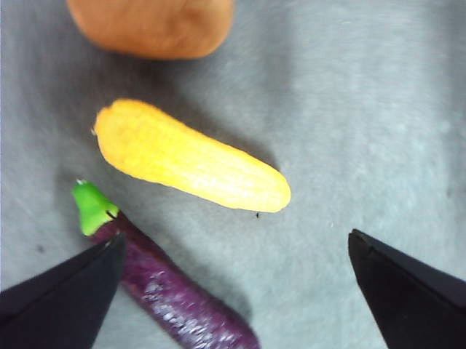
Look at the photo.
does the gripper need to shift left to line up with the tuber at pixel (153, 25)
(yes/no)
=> yes
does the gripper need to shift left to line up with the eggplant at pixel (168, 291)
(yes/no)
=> yes
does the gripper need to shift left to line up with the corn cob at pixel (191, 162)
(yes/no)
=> yes
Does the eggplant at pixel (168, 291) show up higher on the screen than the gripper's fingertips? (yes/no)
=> no
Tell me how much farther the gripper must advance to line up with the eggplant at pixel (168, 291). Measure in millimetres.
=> 51 mm
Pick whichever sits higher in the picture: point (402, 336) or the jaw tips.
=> the jaw tips
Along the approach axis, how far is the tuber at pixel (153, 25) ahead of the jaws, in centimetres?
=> 8.0 cm
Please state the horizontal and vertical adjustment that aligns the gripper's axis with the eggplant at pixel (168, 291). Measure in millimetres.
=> left 43 mm; down 67 mm
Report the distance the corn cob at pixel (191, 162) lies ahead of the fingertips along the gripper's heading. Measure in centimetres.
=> 7.5 cm
